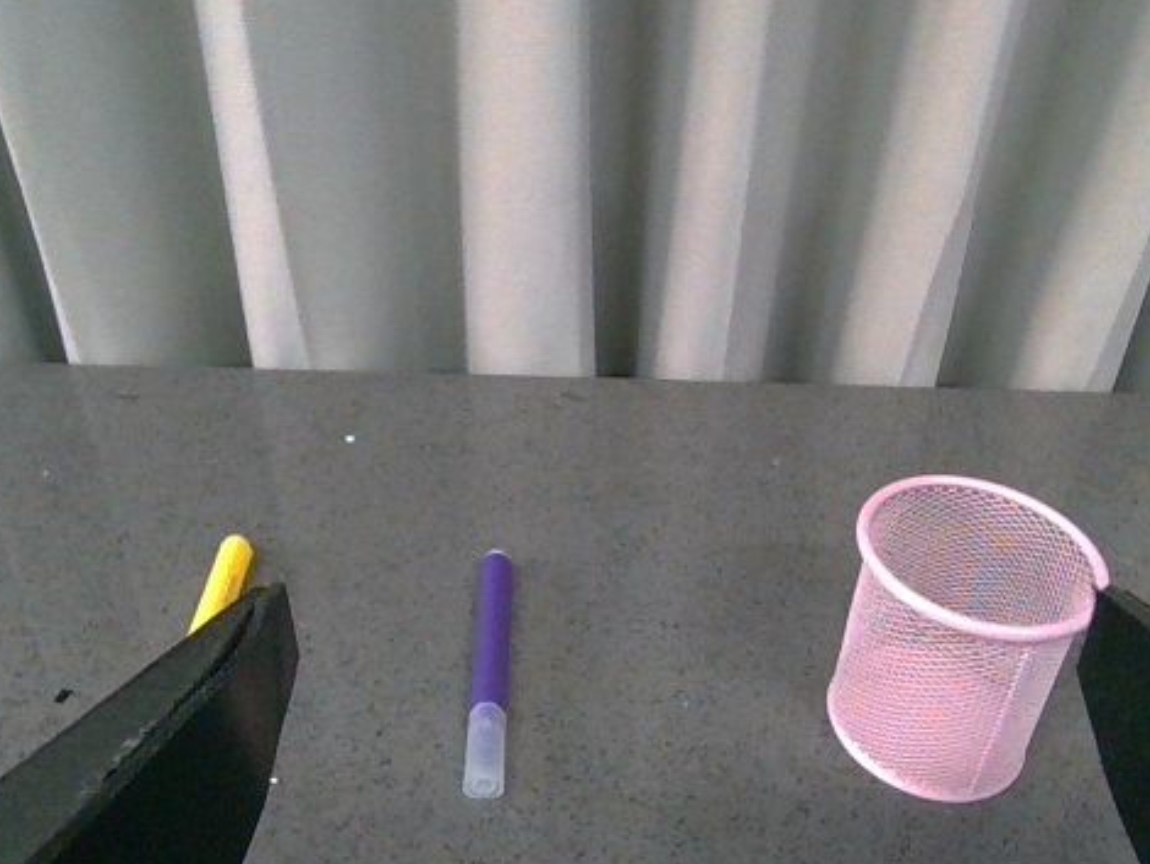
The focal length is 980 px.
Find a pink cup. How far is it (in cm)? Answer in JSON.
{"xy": [970, 637], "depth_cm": 31.9}
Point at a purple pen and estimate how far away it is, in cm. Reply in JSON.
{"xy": [490, 642], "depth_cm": 43.2}
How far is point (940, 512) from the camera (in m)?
0.39
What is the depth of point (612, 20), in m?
0.56
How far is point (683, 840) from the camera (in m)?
0.36
